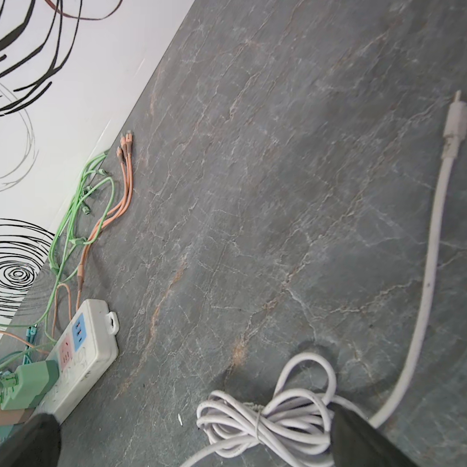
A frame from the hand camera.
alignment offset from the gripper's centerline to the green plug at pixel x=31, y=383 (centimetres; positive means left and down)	[20.3, 20.1]
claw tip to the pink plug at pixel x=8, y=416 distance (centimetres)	43.1
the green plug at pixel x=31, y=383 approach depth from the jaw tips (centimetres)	19.5
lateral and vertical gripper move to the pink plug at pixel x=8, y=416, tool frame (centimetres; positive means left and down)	[26.1, 27.4]
